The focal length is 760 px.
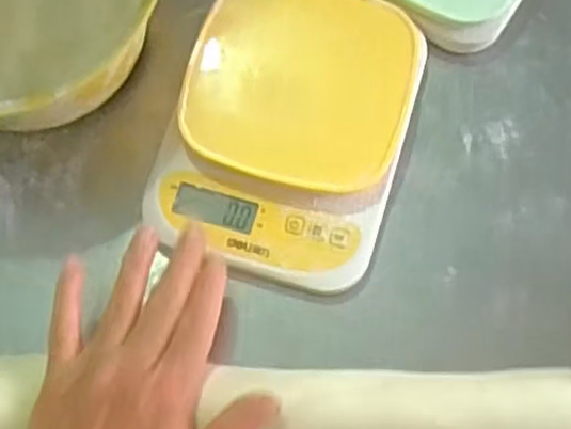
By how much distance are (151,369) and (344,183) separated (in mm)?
167

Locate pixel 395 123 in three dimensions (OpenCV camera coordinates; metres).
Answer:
(0.070, -0.058, 0.487)

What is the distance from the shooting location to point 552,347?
0.47 m

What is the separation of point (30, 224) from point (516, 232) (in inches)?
12.38

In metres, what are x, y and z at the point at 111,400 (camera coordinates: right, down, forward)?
(-0.091, 0.098, 0.403)

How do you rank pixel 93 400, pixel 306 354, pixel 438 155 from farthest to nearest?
pixel 438 155, pixel 306 354, pixel 93 400

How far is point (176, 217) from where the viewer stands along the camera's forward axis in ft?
1.57

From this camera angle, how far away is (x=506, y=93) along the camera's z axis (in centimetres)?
52.2

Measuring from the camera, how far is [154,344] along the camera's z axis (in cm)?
42.3

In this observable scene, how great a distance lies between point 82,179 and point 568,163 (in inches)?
12.72

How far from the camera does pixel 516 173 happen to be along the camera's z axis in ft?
1.66

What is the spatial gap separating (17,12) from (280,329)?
0.28 metres

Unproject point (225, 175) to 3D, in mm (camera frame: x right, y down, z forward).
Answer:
(-38, -25, 489)

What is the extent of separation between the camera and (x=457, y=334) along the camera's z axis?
472 mm

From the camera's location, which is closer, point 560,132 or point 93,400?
point 93,400

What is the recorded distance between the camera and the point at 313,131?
19.39 inches

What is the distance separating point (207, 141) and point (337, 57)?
0.10 m

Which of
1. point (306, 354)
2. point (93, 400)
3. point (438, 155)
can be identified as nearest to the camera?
point (93, 400)

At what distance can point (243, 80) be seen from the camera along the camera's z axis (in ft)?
1.63

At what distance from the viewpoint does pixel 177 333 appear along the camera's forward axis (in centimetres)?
42.8

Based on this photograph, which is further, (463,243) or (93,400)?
(463,243)

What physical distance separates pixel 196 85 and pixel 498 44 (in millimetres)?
213

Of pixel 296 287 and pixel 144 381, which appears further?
pixel 296 287
